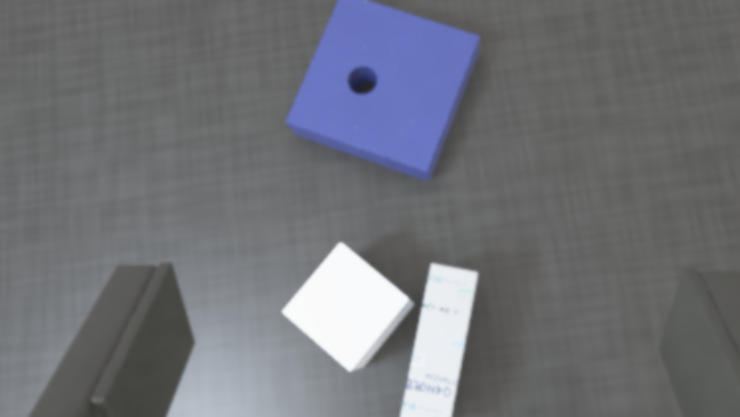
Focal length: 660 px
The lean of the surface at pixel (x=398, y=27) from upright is 90 degrees.
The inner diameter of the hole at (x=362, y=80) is 18 mm.
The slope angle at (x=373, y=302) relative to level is 0 degrees.
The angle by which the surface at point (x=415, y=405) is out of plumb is 90 degrees.
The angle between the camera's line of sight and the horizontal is 76 degrees.
